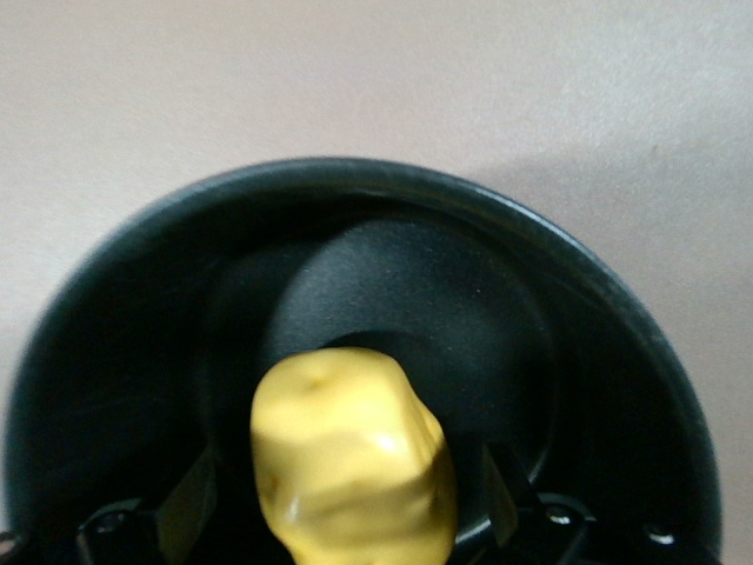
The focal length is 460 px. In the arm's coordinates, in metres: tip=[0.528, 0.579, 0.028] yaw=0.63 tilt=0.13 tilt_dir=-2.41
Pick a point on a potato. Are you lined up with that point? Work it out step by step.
Potato: pixel (354, 465)
Where the gripper would land: (349, 450)
Error right in the picture ≈ 0.007 m
Error up in the picture ≈ 0.007 m, after correcting for the viewing angle (in raw pixels, the point is below the landing spot)
Picture right, in the arm's axes = (cos(yaw), sin(yaw)) = (cos(0.63), sin(0.63)) = (0.808, 0.589)
Picture up, in the arm's axes = (-sin(yaw), cos(yaw)) = (-0.589, 0.808)
Move = error right × picture right + error up × picture up = 0.007 × (0.808, 0.589) + 0.007 × (-0.589, 0.808) = (0.002, 0.010) m
New position = tip + move = (0.528, 0.579) + (0.002, 0.010) = (0.530, 0.589) m
Distance to move = √(0.002² + 0.010²) = 0.010 m
Lined up (within 0.02 m)? 0.010 < 0.02, so yes
